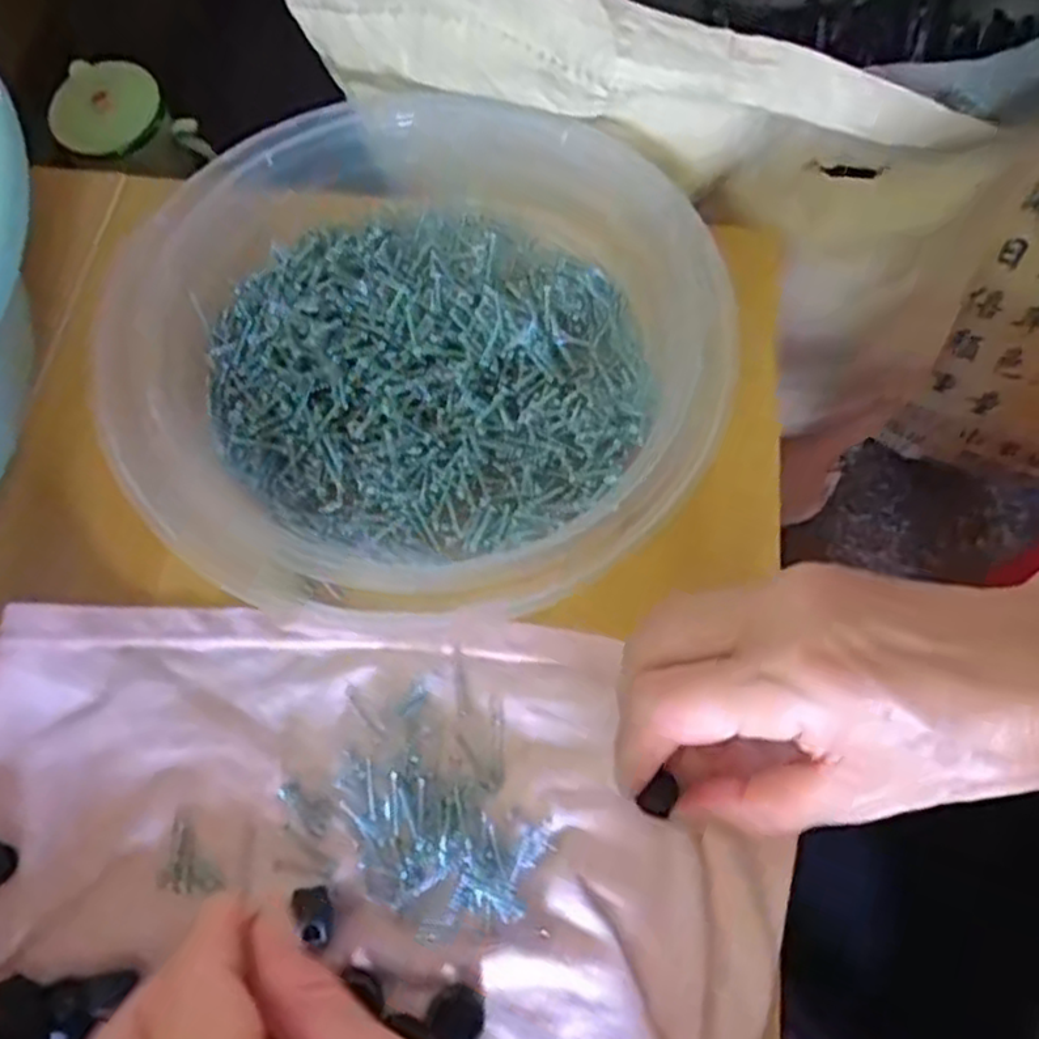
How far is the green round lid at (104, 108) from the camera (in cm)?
61.3
